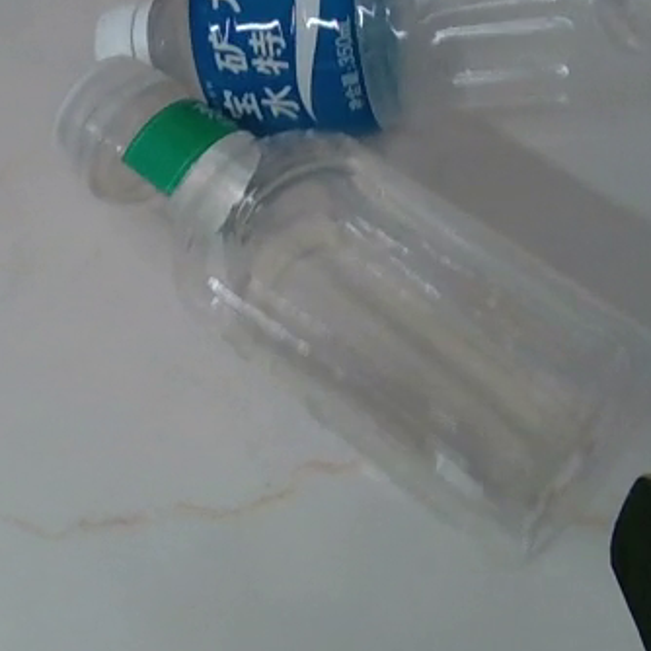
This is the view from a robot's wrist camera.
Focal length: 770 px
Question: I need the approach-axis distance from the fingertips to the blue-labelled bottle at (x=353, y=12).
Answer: Projected onto the approach axis, the distance from the fingertips to the blue-labelled bottle at (x=353, y=12) comes to 129 mm.

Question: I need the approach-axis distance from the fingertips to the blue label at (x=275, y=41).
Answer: Projected onto the approach axis, the distance from the fingertips to the blue label at (x=275, y=41) comes to 133 mm.

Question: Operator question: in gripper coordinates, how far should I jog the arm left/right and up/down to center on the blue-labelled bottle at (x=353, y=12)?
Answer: To line the gripper up with the blue-labelled bottle at (x=353, y=12) in its own frame, it should move 29 mm right and 35 mm up.

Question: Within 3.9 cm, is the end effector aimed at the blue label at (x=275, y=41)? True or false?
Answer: True.

